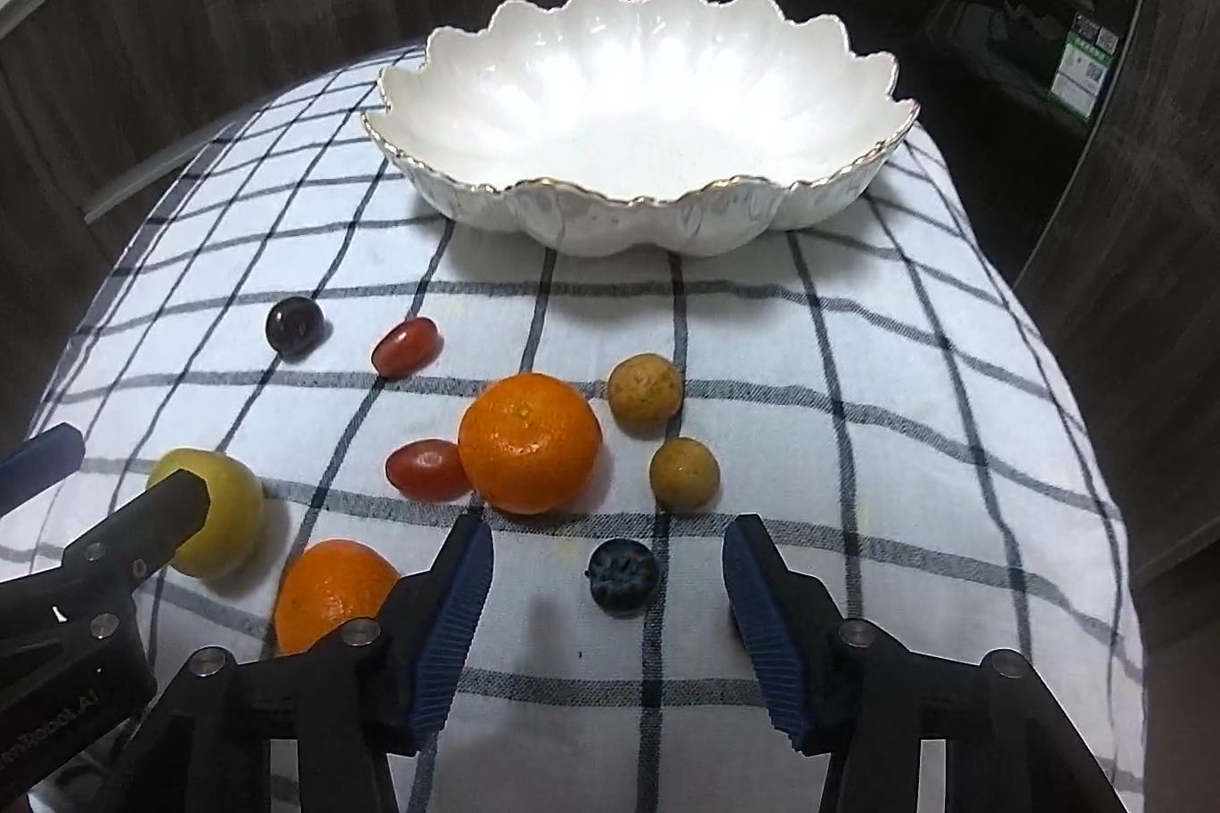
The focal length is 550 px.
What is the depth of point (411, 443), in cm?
18.2
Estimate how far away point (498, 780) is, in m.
0.124
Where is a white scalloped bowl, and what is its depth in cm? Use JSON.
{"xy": [597, 125], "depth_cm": 32.0}
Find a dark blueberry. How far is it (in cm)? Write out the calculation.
Location: (622, 572)
Opposite edges: (590, 584), (657, 566)
Size in pixels = √((657 − 590)² + (584 − 566)²) = 69 px
Physical size ≈ 2.0 cm
Depth = focal length × physical size ÷ size in pixels = 550 × 2.0 ÷ 69 = 15.9 cm
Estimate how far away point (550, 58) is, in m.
0.343
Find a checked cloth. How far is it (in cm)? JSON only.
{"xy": [878, 398], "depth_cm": 19.5}
